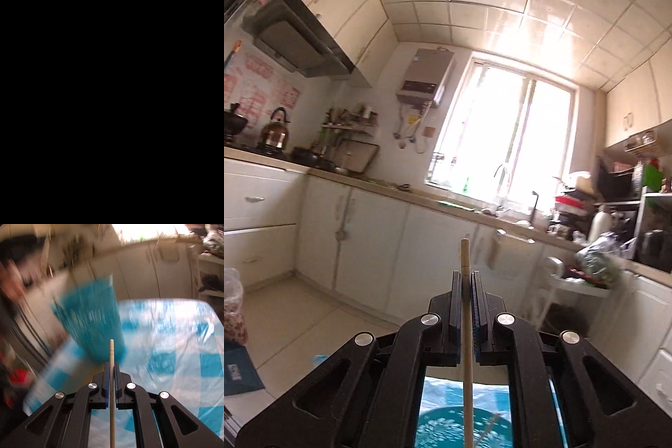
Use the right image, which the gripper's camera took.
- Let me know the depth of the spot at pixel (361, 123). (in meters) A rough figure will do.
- 1.51 m.
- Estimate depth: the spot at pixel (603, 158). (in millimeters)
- 1370 mm.
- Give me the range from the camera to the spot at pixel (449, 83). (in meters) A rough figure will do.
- 1.54 m.
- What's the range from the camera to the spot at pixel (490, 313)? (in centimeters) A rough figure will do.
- 9 cm.
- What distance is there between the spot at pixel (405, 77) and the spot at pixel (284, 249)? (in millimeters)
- 1553 mm.
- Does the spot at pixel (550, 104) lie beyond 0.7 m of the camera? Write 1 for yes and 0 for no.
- 1
